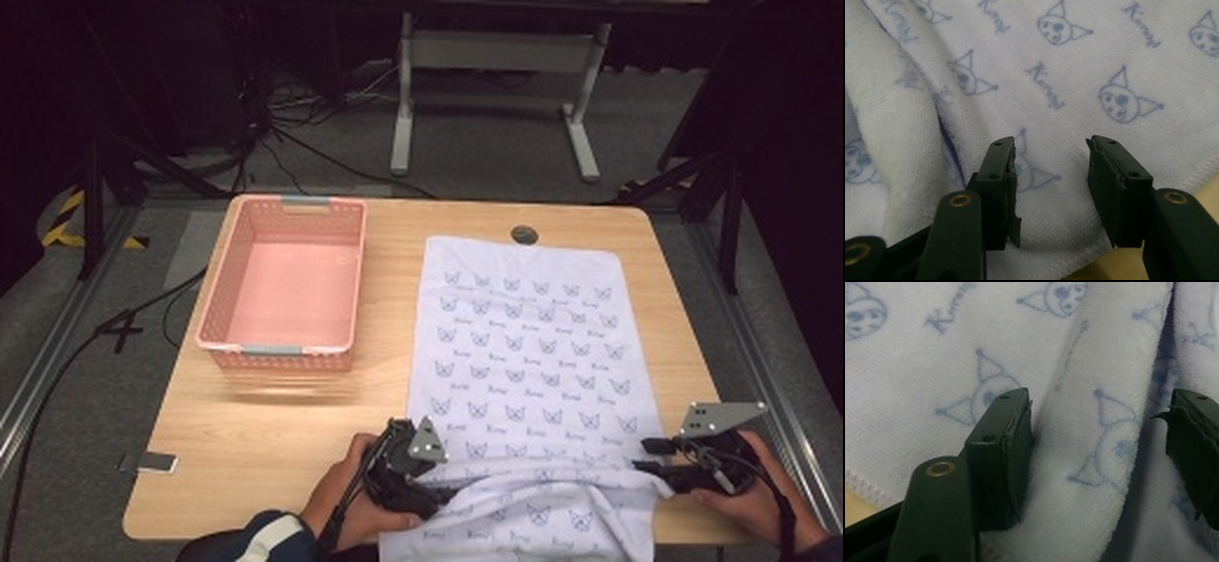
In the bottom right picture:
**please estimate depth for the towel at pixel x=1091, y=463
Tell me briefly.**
Around 8.8 cm.

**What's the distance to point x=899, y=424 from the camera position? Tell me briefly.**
The depth is 10.8 cm.

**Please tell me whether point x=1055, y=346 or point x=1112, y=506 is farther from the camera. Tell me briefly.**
Point x=1055, y=346, I'd say.

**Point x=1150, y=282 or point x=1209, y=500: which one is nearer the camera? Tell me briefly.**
It looks like point x=1209, y=500 is nearer.

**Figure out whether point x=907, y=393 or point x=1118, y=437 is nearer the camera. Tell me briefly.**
That would be point x=1118, y=437.

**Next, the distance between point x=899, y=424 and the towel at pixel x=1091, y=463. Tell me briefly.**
Looks like 6.3 cm.

